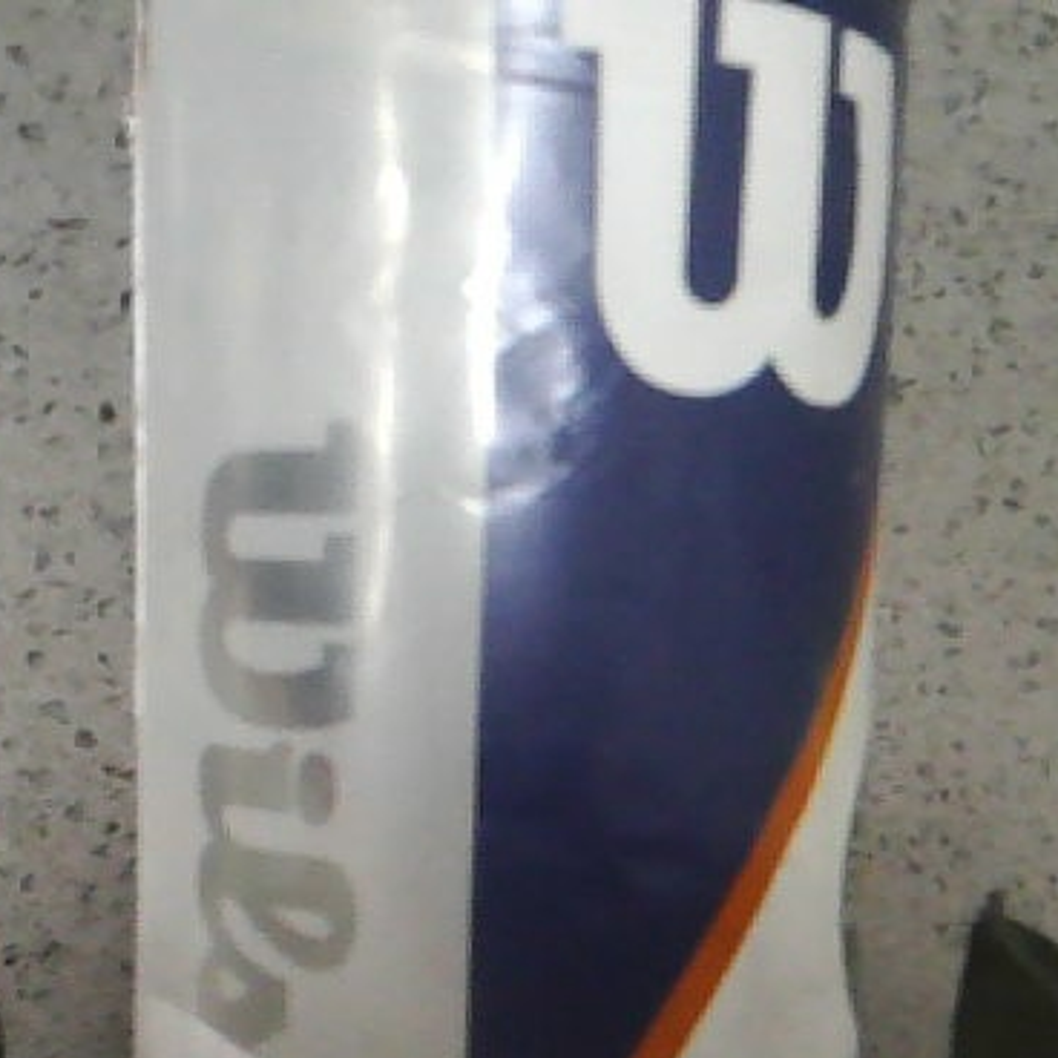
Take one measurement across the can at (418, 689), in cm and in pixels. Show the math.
Actual size ≈ 6.1 cm
Edge pixels: (136, 689), (863, 689)
Size in pixels = 863 - 136 = 727 px
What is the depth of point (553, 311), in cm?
10.3
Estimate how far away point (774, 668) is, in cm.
11.2
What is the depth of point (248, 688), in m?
0.109
